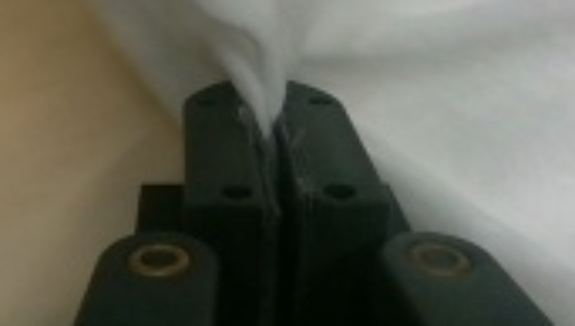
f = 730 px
[request] Which is closer to where the photo was taken from, the surface at (519, 320) or the surface at (408, 52)?
[reply] The surface at (519, 320) is the nearer one.
[request] Which of the two, the surface at (146, 310) or the surface at (38, 35), is further from the camera?
[reply] The surface at (38, 35) is the more distant one.
[request] Relative to the camera, is the surface at (92, 179) farther off than the surface at (378, 257)? Return a boolean.
[reply] true
